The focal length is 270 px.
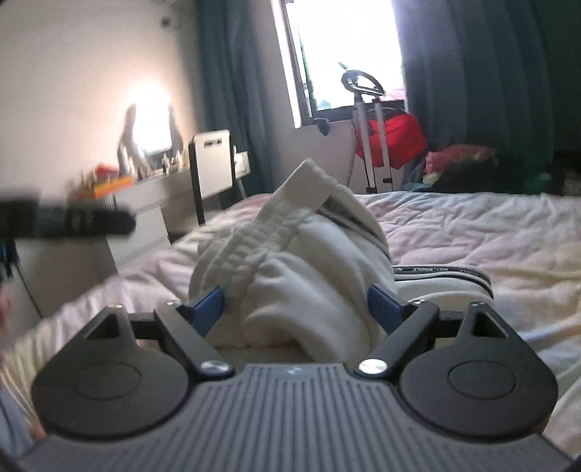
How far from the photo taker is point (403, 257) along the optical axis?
404mm

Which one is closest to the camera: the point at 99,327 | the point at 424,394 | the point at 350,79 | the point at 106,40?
the point at 424,394

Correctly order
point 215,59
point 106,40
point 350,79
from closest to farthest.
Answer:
point 350,79
point 106,40
point 215,59

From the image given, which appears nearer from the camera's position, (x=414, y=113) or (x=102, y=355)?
(x=102, y=355)

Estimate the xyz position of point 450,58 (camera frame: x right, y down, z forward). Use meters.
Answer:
(0.941, -1.061, 1.196)

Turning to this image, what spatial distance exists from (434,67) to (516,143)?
68.1 cm

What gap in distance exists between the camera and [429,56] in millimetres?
1268

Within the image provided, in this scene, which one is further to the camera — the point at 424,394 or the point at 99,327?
the point at 99,327

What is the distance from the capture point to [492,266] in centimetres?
30.9

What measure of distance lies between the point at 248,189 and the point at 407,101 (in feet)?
4.896

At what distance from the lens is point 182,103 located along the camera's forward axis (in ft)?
7.667

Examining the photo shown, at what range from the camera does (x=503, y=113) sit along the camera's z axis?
44.69 inches

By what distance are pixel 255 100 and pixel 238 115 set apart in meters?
0.249

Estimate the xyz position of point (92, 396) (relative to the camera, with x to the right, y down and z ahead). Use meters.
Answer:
(-0.044, 0.036, 0.038)

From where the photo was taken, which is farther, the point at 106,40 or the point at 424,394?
the point at 106,40

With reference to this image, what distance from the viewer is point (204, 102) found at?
8.441 feet

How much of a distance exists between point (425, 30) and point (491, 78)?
50.8 centimetres

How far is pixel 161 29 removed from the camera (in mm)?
1936

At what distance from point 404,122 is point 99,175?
2.015m

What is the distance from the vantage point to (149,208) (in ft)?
4.335

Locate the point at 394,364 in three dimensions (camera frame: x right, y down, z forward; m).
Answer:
(0.024, 0.033, 0.058)

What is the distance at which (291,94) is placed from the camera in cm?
206.8

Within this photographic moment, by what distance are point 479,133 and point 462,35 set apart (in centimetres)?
64.9
